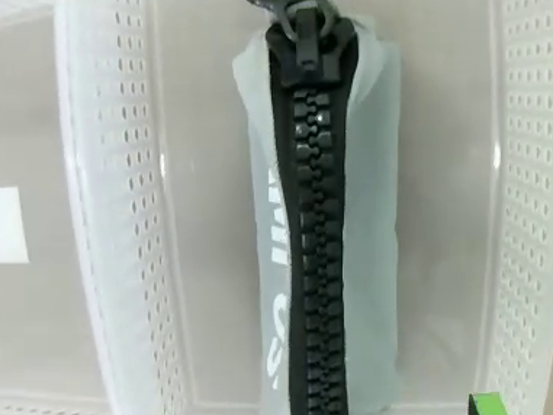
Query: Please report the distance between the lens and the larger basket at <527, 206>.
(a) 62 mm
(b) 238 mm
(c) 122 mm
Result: (b)
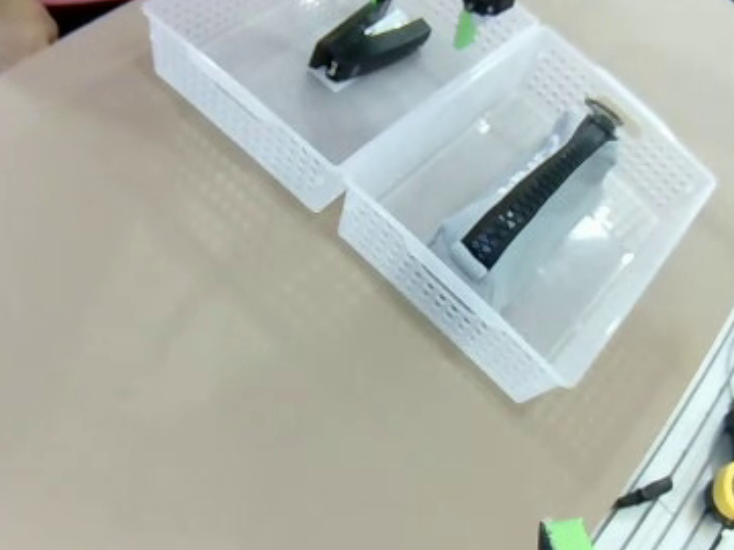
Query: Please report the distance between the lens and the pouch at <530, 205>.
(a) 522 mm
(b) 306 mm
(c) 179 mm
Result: (a)
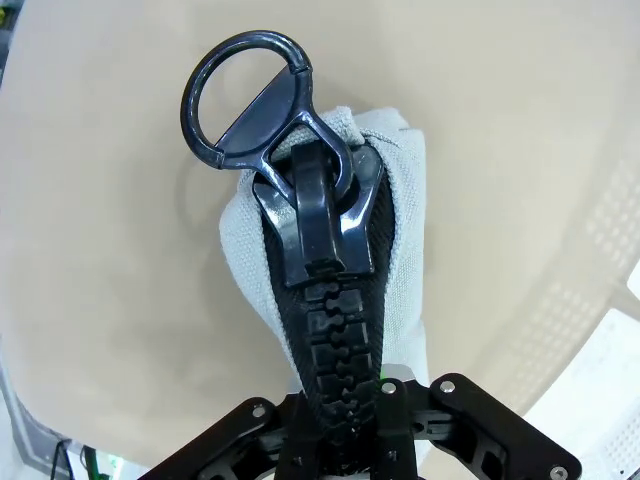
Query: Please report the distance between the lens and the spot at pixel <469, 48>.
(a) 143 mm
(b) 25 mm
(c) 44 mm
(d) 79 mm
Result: (a)
